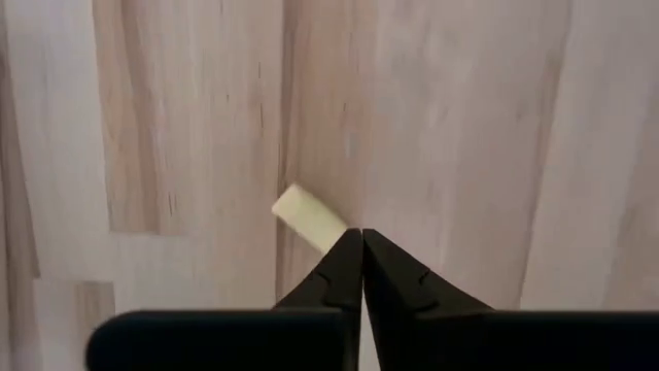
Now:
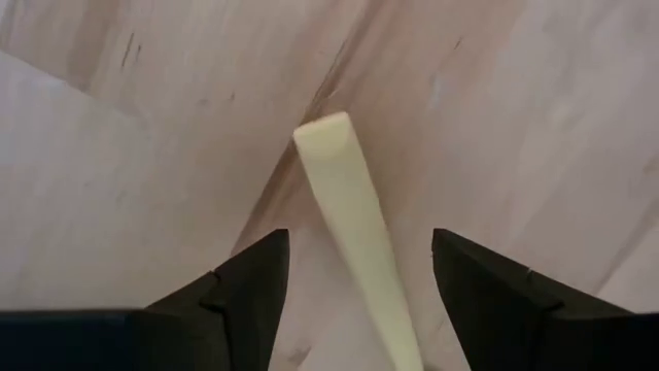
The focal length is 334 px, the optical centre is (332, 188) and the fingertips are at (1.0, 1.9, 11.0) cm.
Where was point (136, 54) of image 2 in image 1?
[175, 202]
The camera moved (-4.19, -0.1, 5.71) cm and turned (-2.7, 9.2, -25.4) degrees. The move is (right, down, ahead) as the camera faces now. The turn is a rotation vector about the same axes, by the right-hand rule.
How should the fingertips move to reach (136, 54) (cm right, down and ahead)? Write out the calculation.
Same point in image 1: (175, 202)
Lens distortion: small
Without the rotation = (175, 202) rotated by (2.7, -9.2, 25.4) degrees = (118, 99)
Disparity in y = 99 - 54 = 45 px
Pixels from centre = 99 - 188 = -89 px
Depth = (focal length * move down - pixels from centre * move ahead) / disparity = (334 * (-0.1) - (-89) * 5.71) / 45 = (-33.4 - (-508.19)) / 45 = 474.79 / 45 = 10.6 cm
Right of the camera = (x - centre x) * depth / focal length = (136 - 332) * 10.6 / 334 = -6.2 cm
Down from the camera = (y - centre y) * depth / focal length = (54 - 188) * 10.6 / 334 = -4.3 cm
Offset = (right, down, depth) - fingertips = (-6.2, -4.3, 10.6) - (1.0, 1.9, 11.0) = (-7.2, -6.2, -0.4) cm
Between the fingers? no
